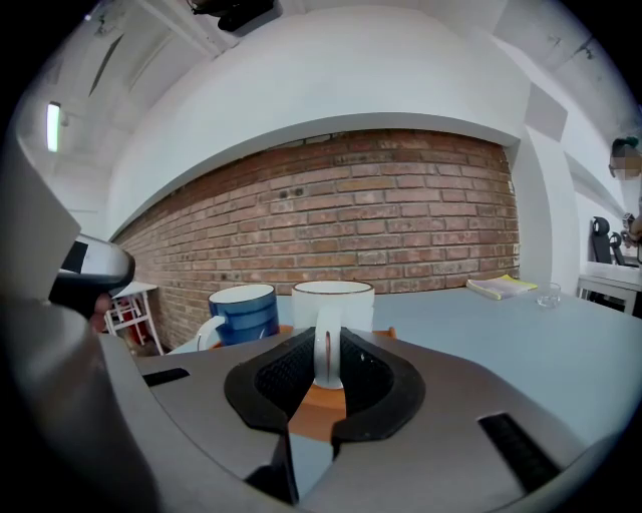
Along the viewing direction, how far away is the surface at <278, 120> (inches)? 17.5 inches
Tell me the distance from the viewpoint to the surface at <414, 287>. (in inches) 21.0 inches
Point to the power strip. Power strip not found
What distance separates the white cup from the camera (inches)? 4.4 inches
